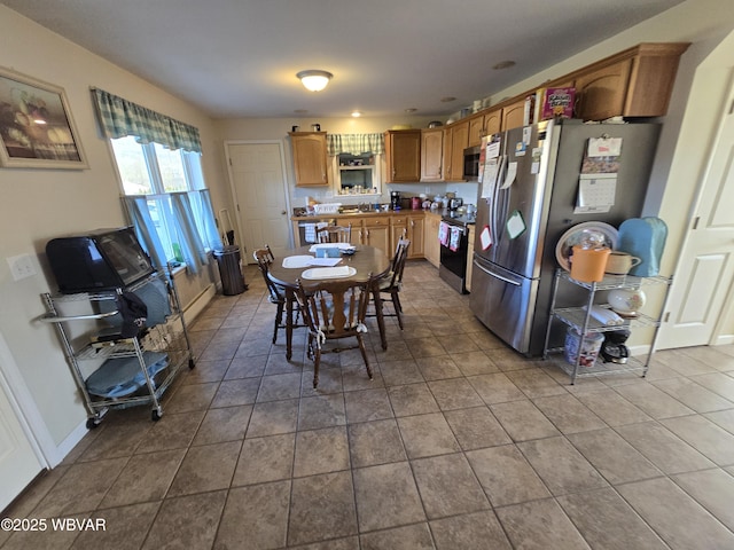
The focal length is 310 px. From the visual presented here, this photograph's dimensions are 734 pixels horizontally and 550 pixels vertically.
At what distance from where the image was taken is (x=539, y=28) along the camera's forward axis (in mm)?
2090

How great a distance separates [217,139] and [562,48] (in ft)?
15.0

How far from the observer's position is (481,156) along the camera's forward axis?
2.77 metres

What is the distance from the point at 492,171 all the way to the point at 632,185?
93 cm

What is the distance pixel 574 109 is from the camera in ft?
7.28

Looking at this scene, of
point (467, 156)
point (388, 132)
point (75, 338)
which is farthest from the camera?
point (388, 132)

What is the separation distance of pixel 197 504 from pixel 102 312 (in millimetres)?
1394

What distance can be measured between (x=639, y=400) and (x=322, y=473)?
202 centimetres

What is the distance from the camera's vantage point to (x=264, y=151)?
4.98 metres

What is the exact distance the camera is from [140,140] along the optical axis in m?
2.65

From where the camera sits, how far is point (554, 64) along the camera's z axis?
2811mm

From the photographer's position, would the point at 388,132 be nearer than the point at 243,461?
No

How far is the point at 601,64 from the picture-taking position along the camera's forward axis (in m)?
2.01

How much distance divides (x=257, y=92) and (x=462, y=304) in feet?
10.8

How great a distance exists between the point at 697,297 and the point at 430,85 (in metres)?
3.06

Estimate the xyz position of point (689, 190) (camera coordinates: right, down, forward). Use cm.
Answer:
(214, -56, 202)

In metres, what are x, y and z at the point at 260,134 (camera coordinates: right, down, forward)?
(-1.70, -2.25, 4.89)

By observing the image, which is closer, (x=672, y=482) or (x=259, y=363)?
(x=672, y=482)

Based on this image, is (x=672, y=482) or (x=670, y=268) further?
(x=670, y=268)

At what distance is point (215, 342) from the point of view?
2.84 meters

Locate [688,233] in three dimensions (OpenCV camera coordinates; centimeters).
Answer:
(220, -29, 209)

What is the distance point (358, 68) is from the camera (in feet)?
8.99

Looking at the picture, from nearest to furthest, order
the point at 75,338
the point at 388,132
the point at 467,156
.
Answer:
1. the point at 75,338
2. the point at 467,156
3. the point at 388,132
